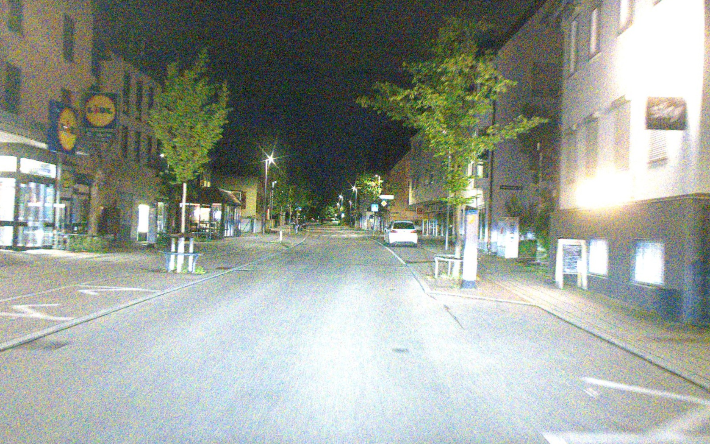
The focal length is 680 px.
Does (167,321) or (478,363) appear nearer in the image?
(478,363)

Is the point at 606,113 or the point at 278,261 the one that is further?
the point at 278,261

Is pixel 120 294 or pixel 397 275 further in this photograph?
pixel 397 275

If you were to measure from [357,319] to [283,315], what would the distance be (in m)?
1.29

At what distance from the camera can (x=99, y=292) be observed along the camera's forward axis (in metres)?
13.8

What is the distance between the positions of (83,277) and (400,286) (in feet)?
24.6

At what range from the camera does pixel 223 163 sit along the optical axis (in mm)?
63773

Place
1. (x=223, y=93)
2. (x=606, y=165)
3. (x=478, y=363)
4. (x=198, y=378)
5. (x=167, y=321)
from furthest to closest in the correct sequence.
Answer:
(x=223, y=93) > (x=606, y=165) > (x=167, y=321) > (x=478, y=363) > (x=198, y=378)

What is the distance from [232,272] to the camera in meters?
20.6

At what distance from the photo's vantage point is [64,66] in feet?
87.6

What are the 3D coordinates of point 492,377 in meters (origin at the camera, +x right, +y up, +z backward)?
(1.41, -1.52, -7.03)

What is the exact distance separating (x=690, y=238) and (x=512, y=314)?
3103 millimetres

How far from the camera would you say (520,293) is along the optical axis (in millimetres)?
15166

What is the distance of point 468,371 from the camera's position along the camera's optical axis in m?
7.25

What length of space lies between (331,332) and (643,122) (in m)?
7.89

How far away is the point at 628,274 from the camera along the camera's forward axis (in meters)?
13.8

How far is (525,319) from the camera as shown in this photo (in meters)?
11.3

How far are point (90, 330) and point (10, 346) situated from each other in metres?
1.47

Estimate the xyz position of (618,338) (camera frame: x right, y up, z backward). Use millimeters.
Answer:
(3598, -1509, -9295)

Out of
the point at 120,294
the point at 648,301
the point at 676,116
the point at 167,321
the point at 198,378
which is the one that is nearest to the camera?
the point at 198,378

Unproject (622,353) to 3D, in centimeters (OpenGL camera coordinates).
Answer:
(329, -155, -838)

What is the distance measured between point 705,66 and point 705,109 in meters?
0.67

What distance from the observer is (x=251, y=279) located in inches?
716
